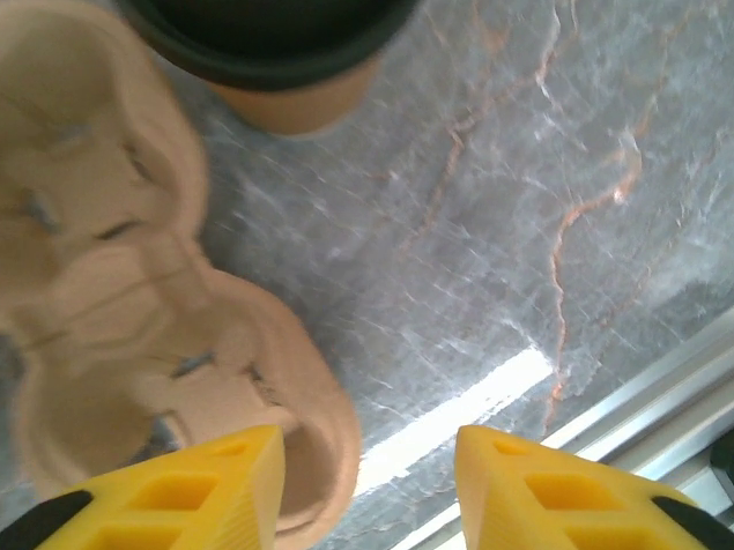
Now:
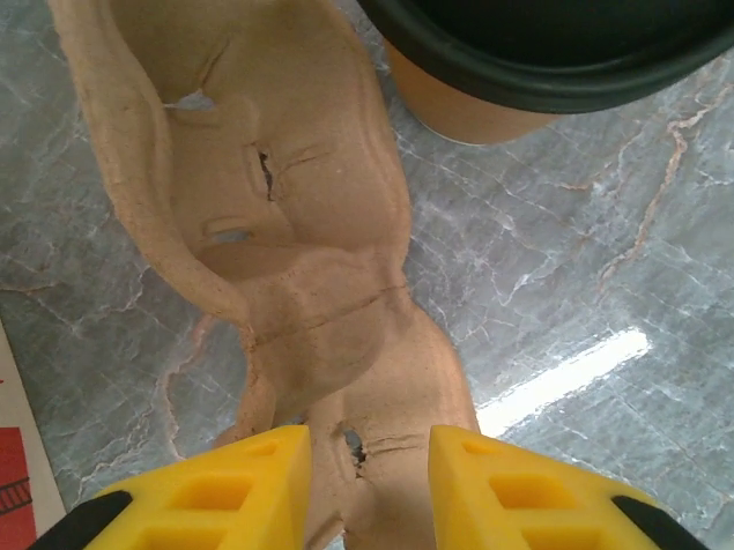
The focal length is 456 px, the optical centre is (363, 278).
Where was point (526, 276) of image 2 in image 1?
[337, 249]
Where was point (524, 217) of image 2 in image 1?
[334, 200]
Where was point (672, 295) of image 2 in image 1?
[456, 265]
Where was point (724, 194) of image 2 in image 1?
[492, 184]
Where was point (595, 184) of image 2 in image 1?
[392, 173]
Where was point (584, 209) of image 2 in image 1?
[383, 193]
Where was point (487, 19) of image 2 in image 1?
[195, 19]
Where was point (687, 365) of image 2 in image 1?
[470, 323]
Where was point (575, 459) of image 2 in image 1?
[382, 406]
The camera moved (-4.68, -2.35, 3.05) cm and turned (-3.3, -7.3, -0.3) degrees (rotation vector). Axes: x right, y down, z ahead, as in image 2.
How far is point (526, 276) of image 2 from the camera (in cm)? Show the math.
Match in image 1: (337, 249)
Lens distortion: small
Corrected for the turn = (337, 249) rotated by (3.3, 7.3, 0.3) degrees = (395, 222)
Parallax in x = 395 − 526 = -131 px
Pixels from centre = 395 − 363 = 32 px
Depth = (focal length × move right − pixels from centre × move ahead) ÷ parallax = (456 × (-4.68) − 32 × 3.05) ÷ (-131) = (-2134.08 − 97.6) ÷ (-131) = -2231.68 ÷ (-131) = 17.0 cm
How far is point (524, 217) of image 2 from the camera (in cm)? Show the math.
Match in image 1: (334, 200)
Lens distortion: small
Corrected for the turn = (334, 200) rotated by (3.3, 7.3, 0.3) degrees = (393, 173)
Parallax in x = 393 − 524 = -131 px
Pixels from centre = 393 − 363 = 30 px
Depth = (focal length × move right − pixels from centre × move ahead) ÷ parallax = (456 × (-4.68) − 30 × 3.05) ÷ (-131) = (-2134.08 − 91.5) ÷ (-131) = -2225.58 ÷ (-131) = 17.0 cm
